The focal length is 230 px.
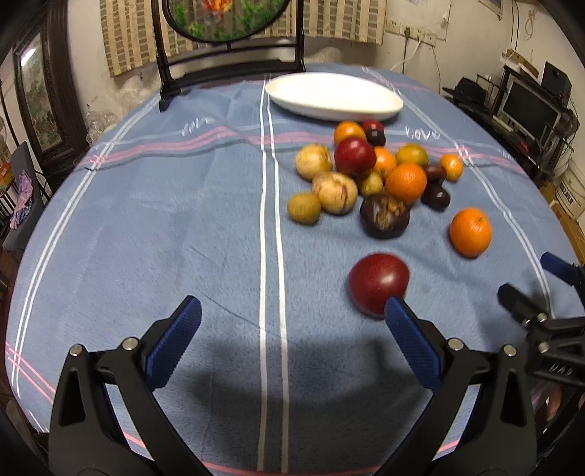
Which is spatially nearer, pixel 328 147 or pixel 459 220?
pixel 459 220

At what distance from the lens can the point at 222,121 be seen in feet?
1.00

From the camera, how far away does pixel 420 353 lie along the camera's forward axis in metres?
0.07

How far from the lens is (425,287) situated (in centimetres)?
14.8

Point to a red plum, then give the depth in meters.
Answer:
(378,283), 0.121 meters

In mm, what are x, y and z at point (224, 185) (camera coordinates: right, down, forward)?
(-69, -49, 221)

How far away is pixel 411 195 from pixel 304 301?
0.13 m

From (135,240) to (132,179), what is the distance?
113 mm

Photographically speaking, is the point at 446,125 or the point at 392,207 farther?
the point at 446,125

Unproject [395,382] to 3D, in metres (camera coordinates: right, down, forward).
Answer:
(0.066, 0.095, 0.108)

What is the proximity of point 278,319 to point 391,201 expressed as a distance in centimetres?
13.1

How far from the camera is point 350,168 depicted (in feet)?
0.62

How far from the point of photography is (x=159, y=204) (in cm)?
20.7

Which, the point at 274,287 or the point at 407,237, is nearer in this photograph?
the point at 274,287

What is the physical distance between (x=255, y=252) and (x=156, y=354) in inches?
4.58

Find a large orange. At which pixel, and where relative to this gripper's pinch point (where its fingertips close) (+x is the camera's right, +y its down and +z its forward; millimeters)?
(469, 231), offset (154, -36, 20)

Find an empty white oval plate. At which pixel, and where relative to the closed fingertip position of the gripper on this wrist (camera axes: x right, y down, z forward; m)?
[332, 95], offset (0.082, -0.308, 0.255)

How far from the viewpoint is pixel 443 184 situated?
0.746ft

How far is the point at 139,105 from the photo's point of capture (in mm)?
423

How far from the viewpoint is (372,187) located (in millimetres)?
200

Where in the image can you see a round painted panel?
(227, 22)
